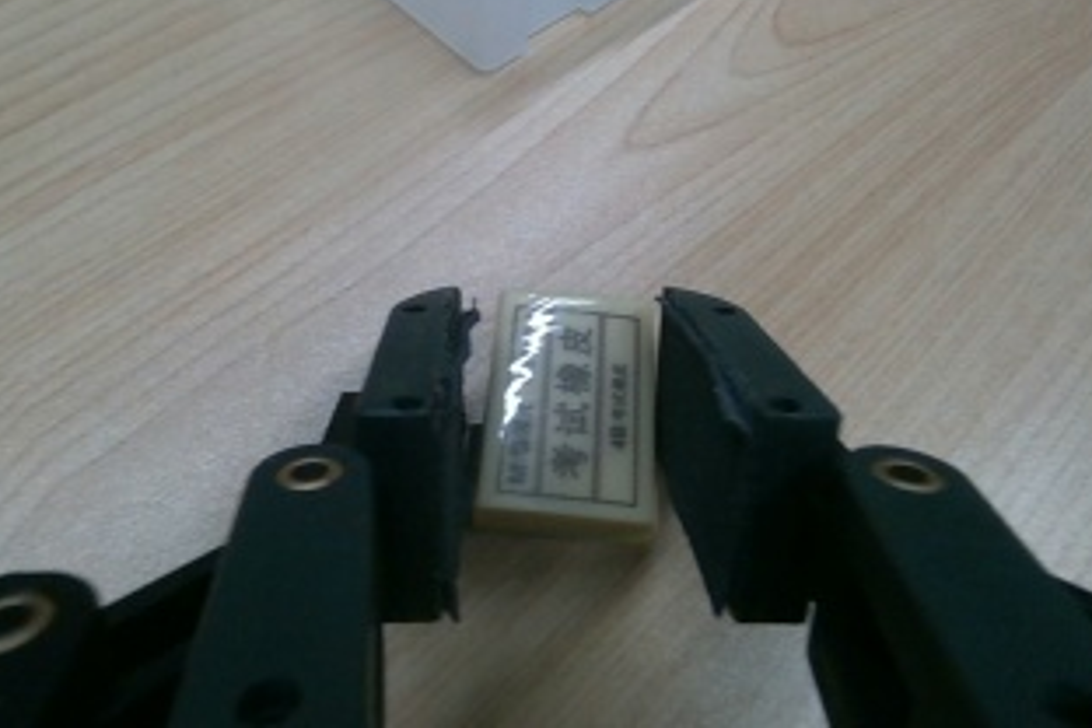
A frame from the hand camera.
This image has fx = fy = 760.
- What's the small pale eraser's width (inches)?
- About 0.8 inches.
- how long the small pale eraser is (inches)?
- About 1.2 inches.
